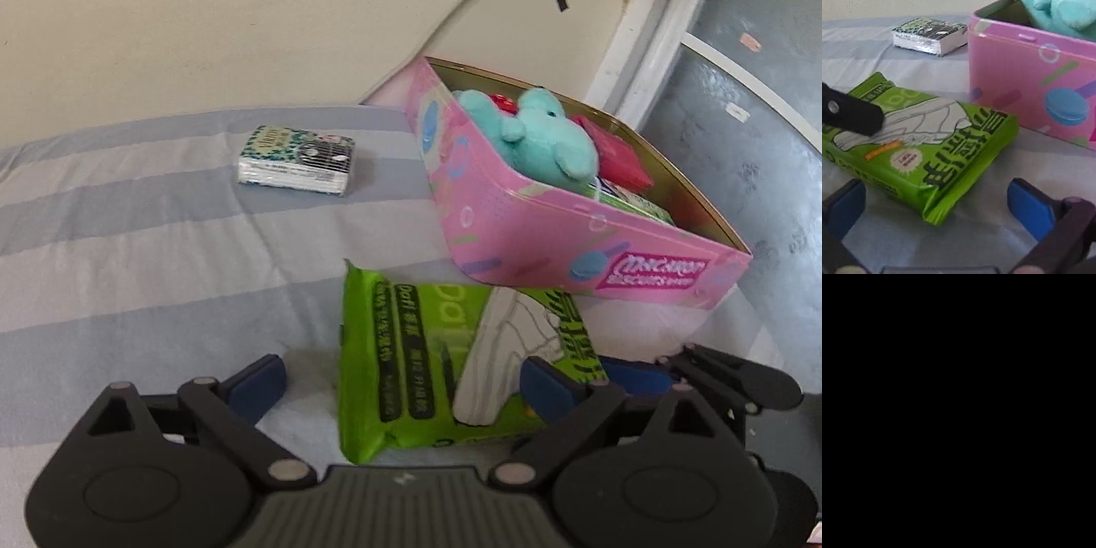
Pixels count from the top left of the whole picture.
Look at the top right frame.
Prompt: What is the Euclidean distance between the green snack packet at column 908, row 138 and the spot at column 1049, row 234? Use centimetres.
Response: Approximately 10.7 centimetres.

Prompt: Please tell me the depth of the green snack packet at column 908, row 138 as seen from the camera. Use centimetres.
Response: Approximately 16.6 centimetres.

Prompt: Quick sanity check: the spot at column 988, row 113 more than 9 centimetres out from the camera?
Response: Yes.

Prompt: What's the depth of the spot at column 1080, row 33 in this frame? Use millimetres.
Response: Approximately 192 millimetres.

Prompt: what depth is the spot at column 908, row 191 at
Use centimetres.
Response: Approximately 14.1 centimetres.

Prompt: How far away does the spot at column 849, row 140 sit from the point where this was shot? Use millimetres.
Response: Approximately 169 millimetres.

